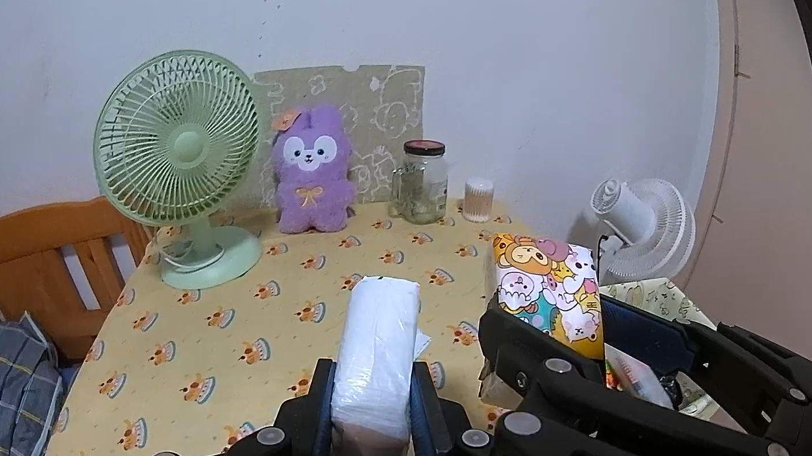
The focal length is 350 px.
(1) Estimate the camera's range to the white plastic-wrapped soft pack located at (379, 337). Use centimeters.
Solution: 11.5
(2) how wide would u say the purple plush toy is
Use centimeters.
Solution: 12.7
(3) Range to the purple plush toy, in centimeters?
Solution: 55.7
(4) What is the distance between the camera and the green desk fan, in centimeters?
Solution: 32.3
